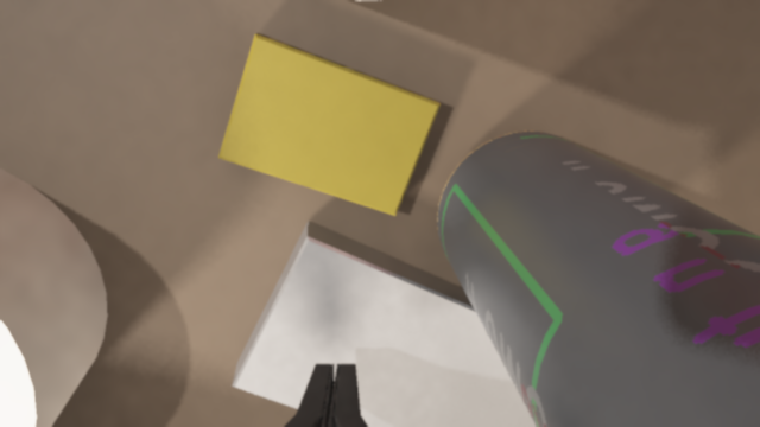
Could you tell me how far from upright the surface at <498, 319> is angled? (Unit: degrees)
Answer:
~0 degrees
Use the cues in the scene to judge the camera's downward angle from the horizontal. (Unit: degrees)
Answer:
~70 degrees
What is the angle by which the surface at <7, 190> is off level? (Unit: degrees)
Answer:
~90 degrees
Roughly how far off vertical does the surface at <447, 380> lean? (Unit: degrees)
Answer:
~90 degrees
